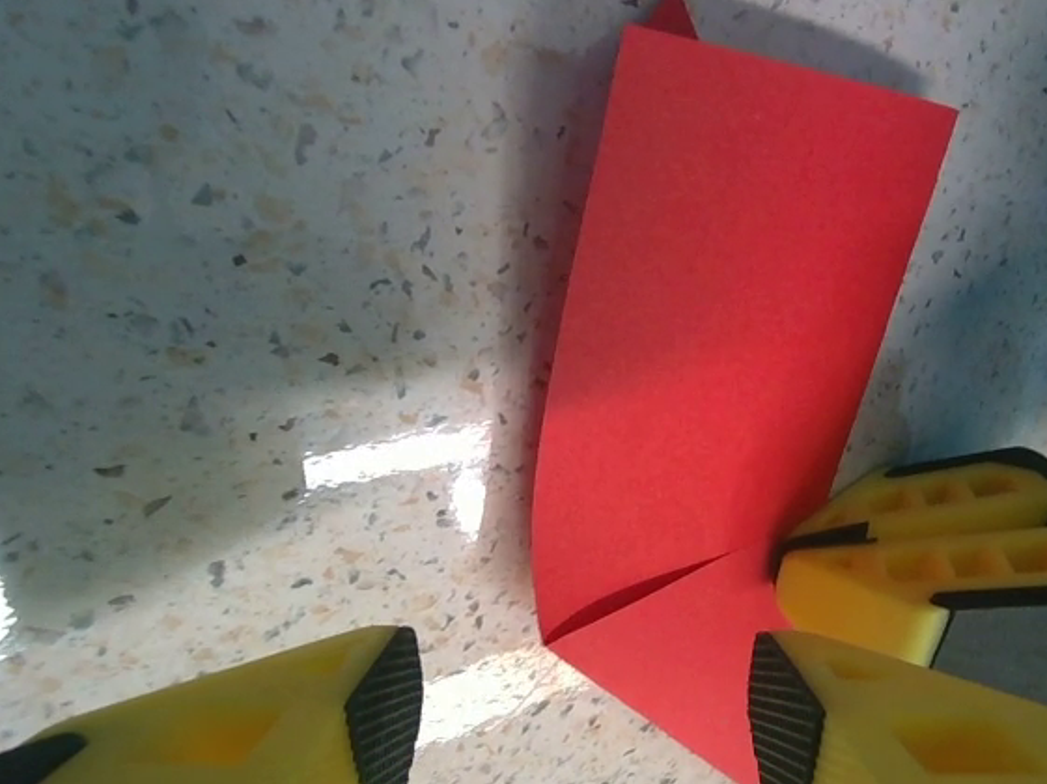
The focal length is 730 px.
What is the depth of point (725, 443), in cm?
15.0
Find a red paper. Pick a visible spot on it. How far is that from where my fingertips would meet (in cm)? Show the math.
Where the fingertips would meet: pixel (584, 661), depth ≈ 9.3 cm
Red paper: pixel (758, 198), depth ≈ 13.1 cm
Ahead = object depth - fingertip depth = 13.1 - 9.3 = 3.8 cm
Right of the fingertips ≈ 3.2 cm
Down from the fingertips ≈ -7.0 cm
Straight-line distance = sqrt(ahead^2 + right^2 + down^2) = sqrt(3.8^2 + 3.2^2 + (-7.0)^2) = 8.6 cm
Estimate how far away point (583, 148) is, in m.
0.114
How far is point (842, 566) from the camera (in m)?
0.162
